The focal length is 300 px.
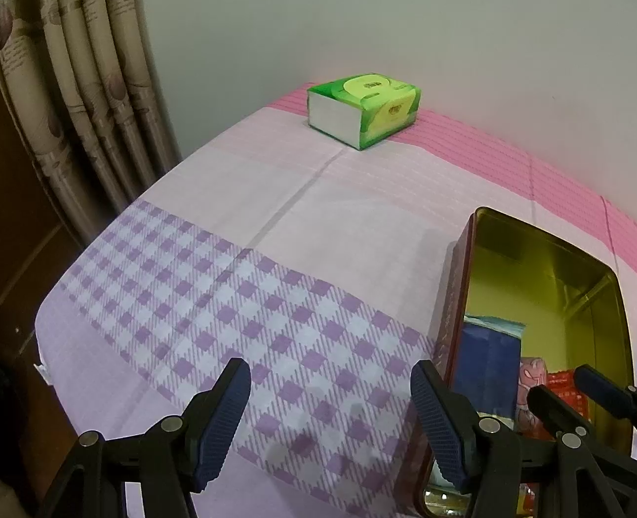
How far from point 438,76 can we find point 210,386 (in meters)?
0.52

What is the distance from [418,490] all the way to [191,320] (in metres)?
0.19

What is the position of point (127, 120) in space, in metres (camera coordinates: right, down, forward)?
(-0.550, -0.409, 0.686)

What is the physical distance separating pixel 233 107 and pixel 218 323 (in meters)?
0.64

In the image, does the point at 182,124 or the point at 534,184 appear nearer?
the point at 534,184

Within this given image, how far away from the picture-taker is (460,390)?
15.2 centimetres

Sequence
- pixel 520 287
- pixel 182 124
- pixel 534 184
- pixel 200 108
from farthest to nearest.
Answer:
pixel 182 124 > pixel 200 108 > pixel 534 184 > pixel 520 287

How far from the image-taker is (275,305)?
0.23 metres

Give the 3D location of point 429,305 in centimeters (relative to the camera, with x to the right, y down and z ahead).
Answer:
(8.8, 3.6, 22.7)

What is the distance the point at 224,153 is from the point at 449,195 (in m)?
0.28

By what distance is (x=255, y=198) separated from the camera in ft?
0.99

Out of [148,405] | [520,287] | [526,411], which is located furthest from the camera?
[520,287]

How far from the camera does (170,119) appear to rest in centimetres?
81.9

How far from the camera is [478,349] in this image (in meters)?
0.17

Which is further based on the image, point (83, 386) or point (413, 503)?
point (83, 386)

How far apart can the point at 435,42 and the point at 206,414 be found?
0.53 m

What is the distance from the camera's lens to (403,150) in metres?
0.37

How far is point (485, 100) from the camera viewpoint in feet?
1.26

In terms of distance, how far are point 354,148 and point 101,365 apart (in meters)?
0.36

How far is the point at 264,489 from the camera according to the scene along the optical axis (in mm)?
143

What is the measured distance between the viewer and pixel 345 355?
20.1 centimetres

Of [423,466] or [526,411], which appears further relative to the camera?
[526,411]

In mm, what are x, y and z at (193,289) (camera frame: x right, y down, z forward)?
(-103, 24, 235)
